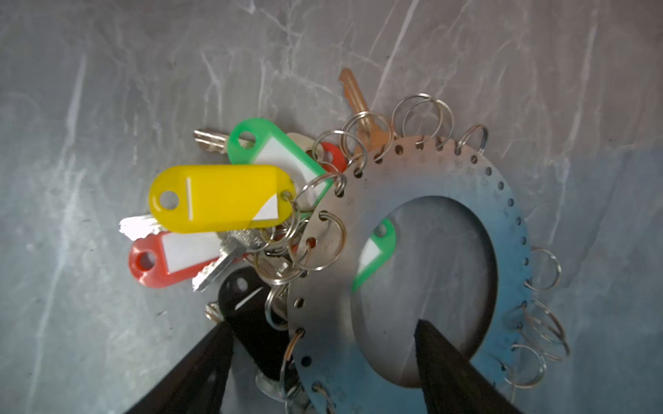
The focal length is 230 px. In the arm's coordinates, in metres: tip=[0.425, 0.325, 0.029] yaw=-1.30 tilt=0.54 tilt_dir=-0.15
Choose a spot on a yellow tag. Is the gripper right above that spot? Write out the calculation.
Yellow tag: at (218, 195)
Where the gripper would land: (319, 329)
Error right in the image ~ -0.037 m
Error up in the image ~ 0.052 m
Image right, in the arm's axes = (cos(yaw), sin(yaw)) = (cos(-1.30), sin(-1.30)) = (0.267, -0.964)
Image up, in the arm's axes = (-sin(yaw), cos(yaw)) = (0.964, 0.267)
Move = error right * image right + error up * image up = -0.037 * (0.267, -0.964) + 0.052 * (0.964, 0.267) = (0.040, 0.050) m
New position = tip + move = (0.425, 0.325) + (0.040, 0.050) = (0.465, 0.375) m
Length of the move = sqrt(0.040**2 + 0.050**2) = 0.064 m
Lined up (within 0.02 m)? 0.064 >= 0.02, so no
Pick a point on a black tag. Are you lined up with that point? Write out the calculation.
Black tag: at (251, 315)
Where the gripper would land: (319, 329)
Error right in the image ~ -0.027 m
Error up in the image ~ 0.007 m
Image right, in the arm's axes = (cos(yaw), sin(yaw)) = (cos(-1.30), sin(-1.30)) = (0.267, -0.964)
Image up, in the arm's axes = (-sin(yaw), cos(yaw)) = (0.964, 0.267)
Move = error right * image right + error up * image up = -0.027 * (0.267, -0.964) + 0.007 * (0.964, 0.267) = (0.000, 0.028) m
New position = tip + move = (0.425, 0.325) + (0.000, 0.028) = (0.425, 0.353) m
Length of the move = sqrt(0.000**2 + 0.028**2) = 0.028 m
Lined up (within 0.02 m)? 0.028 >= 0.02, so no
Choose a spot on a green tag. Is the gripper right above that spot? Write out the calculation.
Green tag: at (273, 147)
Where the gripper would land: (319, 329)
Error right in the image ~ -0.019 m
Error up in the image ~ 0.070 m
Image right, in the arm's axes = (cos(yaw), sin(yaw)) = (cos(-1.30), sin(-1.30)) = (0.267, -0.964)
Image up, in the arm's axes = (-sin(yaw), cos(yaw)) = (0.964, 0.267)
Move = error right * image right + error up * image up = -0.019 * (0.267, -0.964) + 0.070 * (0.964, 0.267) = (0.062, 0.037) m
New position = tip + move = (0.425, 0.325) + (0.062, 0.037) = (0.487, 0.362) m
Length of the move = sqrt(0.062**2 + 0.037**2) = 0.072 m
Lined up (within 0.02 m)? 0.072 >= 0.02, so no
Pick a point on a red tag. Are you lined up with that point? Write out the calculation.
Red tag: at (168, 258)
Where the gripper would land: (319, 329)
Error right in the image ~ -0.058 m
Error up in the image ~ 0.029 m
Image right, in the arm's axes = (cos(yaw), sin(yaw)) = (cos(-1.30), sin(-1.30)) = (0.267, -0.964)
Image up, in the arm's axes = (-sin(yaw), cos(yaw)) = (0.964, 0.267)
Move = error right * image right + error up * image up = -0.058 * (0.267, -0.964) + 0.029 * (0.964, 0.267) = (0.012, 0.064) m
New position = tip + move = (0.425, 0.325) + (0.012, 0.064) = (0.437, 0.389) m
Length of the move = sqrt(0.012**2 + 0.064**2) = 0.065 m
Lined up (within 0.02 m)? 0.065 >= 0.02, so no
